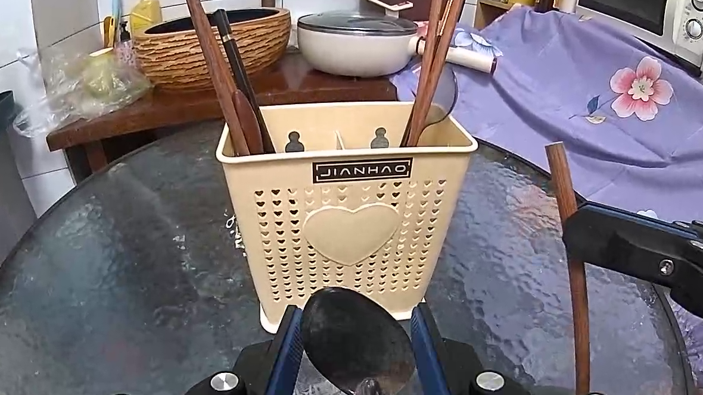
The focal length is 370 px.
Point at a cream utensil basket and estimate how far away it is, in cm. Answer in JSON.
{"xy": [346, 206], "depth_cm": 20.4}
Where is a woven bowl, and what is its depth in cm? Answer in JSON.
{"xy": [170, 56], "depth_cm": 61.6}
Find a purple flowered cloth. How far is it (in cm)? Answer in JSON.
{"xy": [629, 104], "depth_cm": 62.2}
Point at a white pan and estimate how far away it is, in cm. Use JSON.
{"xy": [361, 42], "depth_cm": 69.1}
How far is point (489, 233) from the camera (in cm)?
38.3
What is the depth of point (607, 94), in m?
0.675
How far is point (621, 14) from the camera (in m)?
0.672
